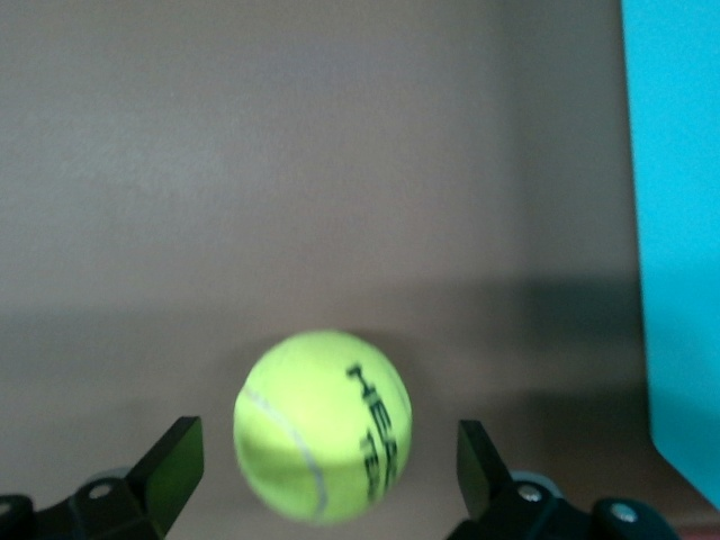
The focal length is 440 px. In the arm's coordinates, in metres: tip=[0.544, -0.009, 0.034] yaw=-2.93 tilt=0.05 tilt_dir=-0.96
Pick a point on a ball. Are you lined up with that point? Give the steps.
Ball: at (323, 422)
Going straight down, the gripper lands at: (334, 430)
Error right in the picture ≈ -0.001 m
Error up in the picture ≈ 0.016 m
Picture right, in the arm's axes = (cos(yaw), sin(yaw)) = (cos(-2.93), sin(-2.93)) = (-0.978, -0.210)
Picture up, in the arm's axes = (-sin(yaw), cos(yaw)) = (0.210, -0.978)
Move = error right × picture right + error up × picture up = -0.001 × (-0.978, -0.210) + 0.016 × (0.210, -0.978) = (0.004, -0.015) m
New position = tip + move = (0.544, -0.009) + (0.004, -0.015) = (0.548, -0.024) m
Distance to move = √(0.004² + (-0.015)²) = 0.016 m
Lined up (within 0.02 m)? 0.016 < 0.02, so yes
